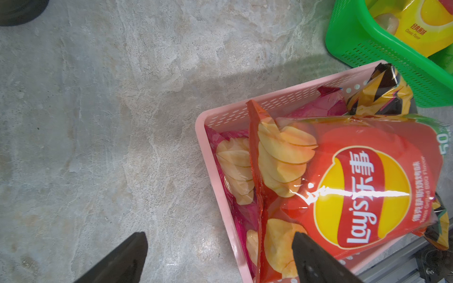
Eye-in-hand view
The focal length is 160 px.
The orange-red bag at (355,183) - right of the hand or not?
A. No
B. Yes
B
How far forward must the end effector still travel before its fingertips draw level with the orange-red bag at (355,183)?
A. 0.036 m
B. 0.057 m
A
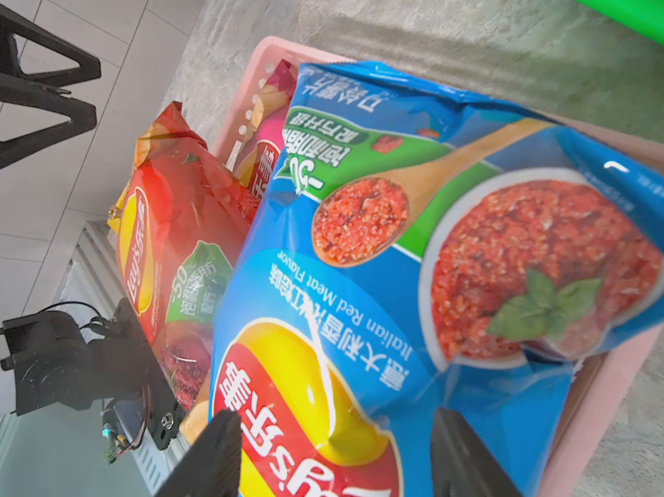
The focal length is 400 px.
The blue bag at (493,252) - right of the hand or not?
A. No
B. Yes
B
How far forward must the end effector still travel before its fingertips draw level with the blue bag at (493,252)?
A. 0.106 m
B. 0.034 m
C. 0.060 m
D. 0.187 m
B
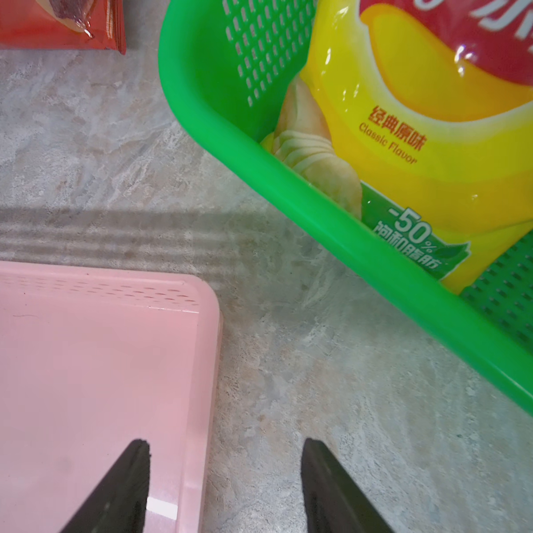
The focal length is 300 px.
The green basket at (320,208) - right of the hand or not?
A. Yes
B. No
A
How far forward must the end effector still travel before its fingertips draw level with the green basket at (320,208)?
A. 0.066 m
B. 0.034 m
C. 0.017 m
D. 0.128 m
A
